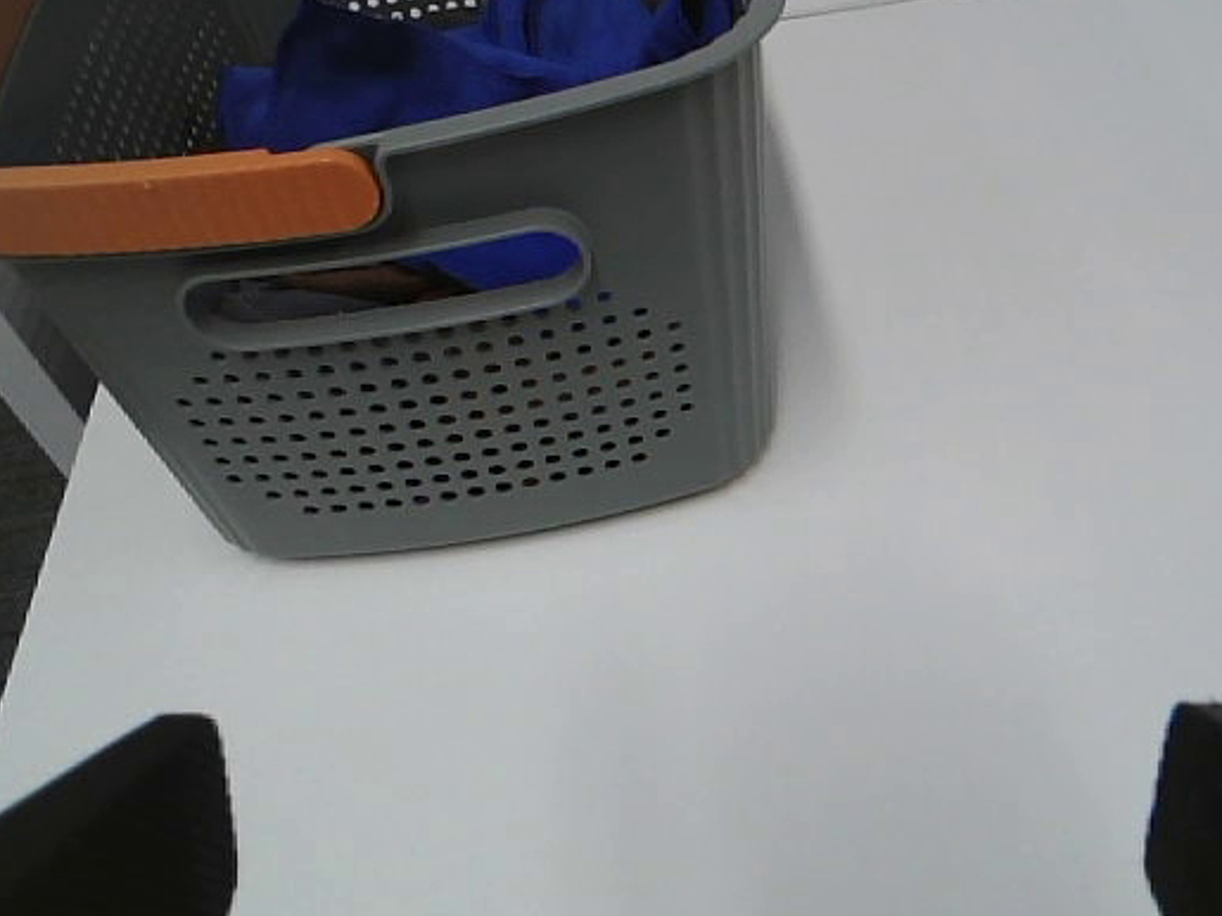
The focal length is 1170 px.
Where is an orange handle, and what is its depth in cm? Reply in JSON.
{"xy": [217, 198], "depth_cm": 31.2}
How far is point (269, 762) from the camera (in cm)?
41.2
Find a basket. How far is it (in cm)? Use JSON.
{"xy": [603, 387], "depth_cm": 40.2}
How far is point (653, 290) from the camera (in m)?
0.373
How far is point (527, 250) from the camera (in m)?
0.360
